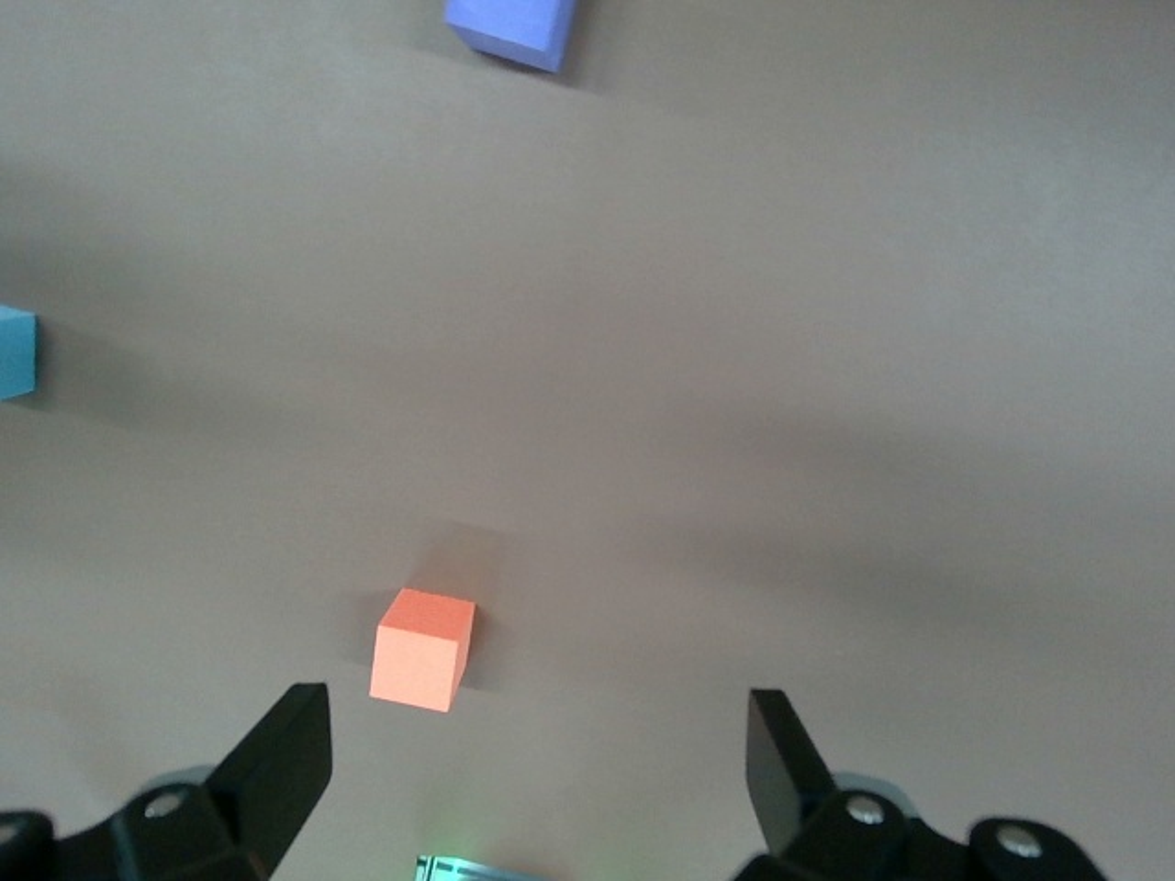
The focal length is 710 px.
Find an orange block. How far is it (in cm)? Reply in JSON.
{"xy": [423, 637], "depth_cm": 51.9}
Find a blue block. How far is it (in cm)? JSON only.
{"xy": [19, 325], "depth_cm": 50.6}
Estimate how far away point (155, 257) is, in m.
0.501
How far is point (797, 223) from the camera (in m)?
0.474
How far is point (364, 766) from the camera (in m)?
0.628
